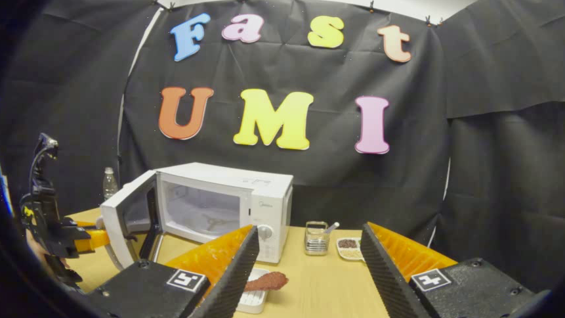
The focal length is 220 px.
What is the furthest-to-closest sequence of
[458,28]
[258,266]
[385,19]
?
[385,19]
[458,28]
[258,266]

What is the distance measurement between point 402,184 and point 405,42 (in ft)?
2.870

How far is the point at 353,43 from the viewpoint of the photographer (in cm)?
88.6

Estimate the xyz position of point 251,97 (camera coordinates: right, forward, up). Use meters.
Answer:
(-0.157, 0.965, 0.333)

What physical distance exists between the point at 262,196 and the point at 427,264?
451mm

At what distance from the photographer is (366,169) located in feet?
2.949

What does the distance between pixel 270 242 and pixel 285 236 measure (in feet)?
0.527

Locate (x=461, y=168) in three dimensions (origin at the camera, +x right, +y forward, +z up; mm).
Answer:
(816, 703, -69)

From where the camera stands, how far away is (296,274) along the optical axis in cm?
48.8

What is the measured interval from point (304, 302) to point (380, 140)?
801mm

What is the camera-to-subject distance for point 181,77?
0.931m

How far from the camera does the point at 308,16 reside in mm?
904

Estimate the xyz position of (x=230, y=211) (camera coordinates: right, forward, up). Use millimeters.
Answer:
(-213, 803, -242)

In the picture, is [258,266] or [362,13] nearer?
[258,266]

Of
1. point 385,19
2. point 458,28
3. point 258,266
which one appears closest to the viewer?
point 258,266

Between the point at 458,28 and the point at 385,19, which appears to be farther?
the point at 385,19

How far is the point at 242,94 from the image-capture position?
38.09 inches

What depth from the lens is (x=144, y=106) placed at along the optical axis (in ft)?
2.937

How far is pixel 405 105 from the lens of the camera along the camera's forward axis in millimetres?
850

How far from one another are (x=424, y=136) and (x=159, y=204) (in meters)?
1.140

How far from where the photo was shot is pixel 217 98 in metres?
0.969

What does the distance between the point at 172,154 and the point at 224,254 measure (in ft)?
3.288

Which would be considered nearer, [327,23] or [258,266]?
[258,266]
